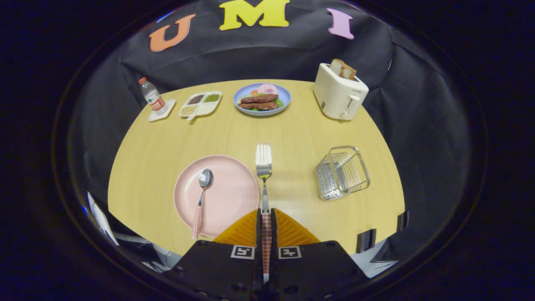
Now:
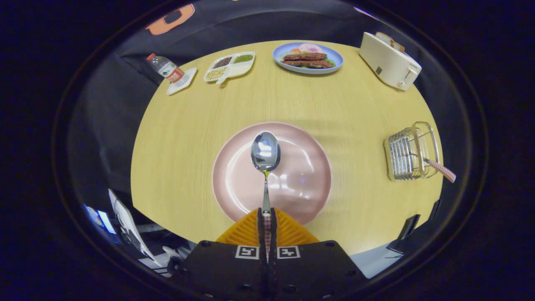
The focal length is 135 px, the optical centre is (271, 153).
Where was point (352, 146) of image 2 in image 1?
[283, 174]
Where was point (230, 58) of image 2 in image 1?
[202, 96]
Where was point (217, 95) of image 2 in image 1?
[186, 130]
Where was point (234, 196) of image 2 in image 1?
[189, 209]
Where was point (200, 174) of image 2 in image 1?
[166, 191]
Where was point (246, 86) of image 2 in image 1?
[208, 125]
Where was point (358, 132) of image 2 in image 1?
[291, 163]
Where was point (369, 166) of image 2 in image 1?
[300, 190]
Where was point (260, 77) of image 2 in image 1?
[220, 118]
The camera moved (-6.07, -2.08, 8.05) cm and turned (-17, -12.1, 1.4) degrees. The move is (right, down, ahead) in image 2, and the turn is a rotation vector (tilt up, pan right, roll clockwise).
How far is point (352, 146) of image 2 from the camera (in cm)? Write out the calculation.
In image 1: (283, 174)
Lens distortion: too large to triangulate
Estimated depth ~ 22.9 cm
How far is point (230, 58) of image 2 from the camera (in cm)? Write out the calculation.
In image 1: (202, 96)
Lens distortion: too large to triangulate
Estimated depth ~ 33.3 cm
